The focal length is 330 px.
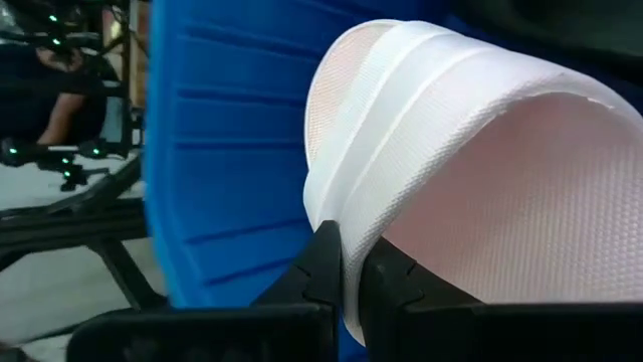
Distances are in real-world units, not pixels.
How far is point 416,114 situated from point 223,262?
140 mm

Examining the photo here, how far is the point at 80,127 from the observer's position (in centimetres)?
153.0

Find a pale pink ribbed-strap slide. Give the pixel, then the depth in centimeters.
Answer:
[482, 171], 13.2 centimeters

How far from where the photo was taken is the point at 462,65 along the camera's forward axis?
87 mm

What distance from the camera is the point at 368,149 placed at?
10.2cm

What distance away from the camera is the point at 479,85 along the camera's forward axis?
0.079 meters

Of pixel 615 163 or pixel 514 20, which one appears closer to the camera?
pixel 615 163

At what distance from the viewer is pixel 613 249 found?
0.363 feet

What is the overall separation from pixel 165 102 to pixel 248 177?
0.228 ft

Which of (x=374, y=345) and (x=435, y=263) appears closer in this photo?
(x=374, y=345)

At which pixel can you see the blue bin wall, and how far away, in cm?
(222, 151), 21.1 cm

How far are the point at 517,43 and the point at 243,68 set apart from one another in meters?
0.139

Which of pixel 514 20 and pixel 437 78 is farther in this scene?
pixel 514 20

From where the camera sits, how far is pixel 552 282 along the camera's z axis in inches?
4.84

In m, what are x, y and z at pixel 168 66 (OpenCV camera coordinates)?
(-0.081, -0.059, 0.174)

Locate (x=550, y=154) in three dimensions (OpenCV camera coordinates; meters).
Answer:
(0.082, -0.008, 0.115)

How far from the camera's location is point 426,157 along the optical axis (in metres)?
0.079

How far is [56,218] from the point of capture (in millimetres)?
379

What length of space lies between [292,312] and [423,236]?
11.5cm
